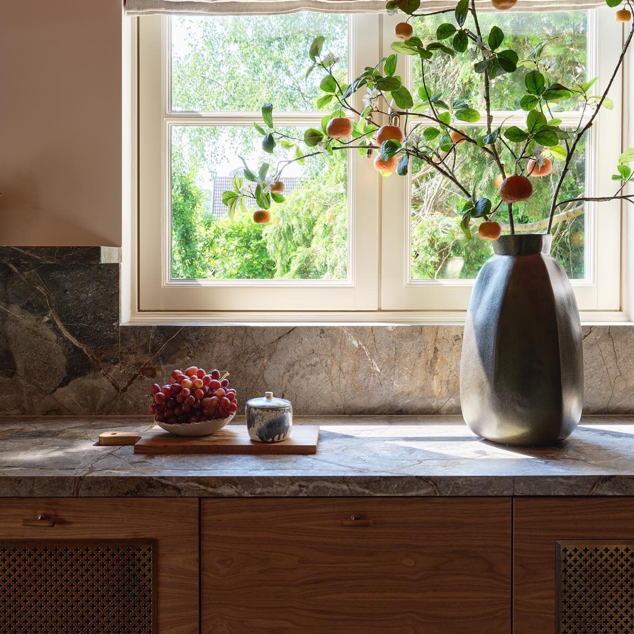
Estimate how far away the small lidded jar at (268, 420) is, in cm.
171.5
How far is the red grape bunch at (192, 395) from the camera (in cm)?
178.0
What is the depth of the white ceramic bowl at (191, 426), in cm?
176.7
